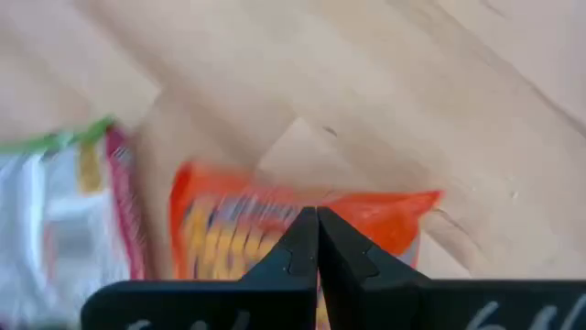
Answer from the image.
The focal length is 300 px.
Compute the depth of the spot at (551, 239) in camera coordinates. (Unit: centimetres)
16 cm.
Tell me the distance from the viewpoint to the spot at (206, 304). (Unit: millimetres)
34 mm.
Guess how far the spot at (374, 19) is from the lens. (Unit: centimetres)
16 cm.
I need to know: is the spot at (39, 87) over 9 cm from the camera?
Yes.
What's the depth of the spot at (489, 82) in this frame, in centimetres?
15 cm.
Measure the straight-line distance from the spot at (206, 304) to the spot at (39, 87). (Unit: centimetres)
26 cm.
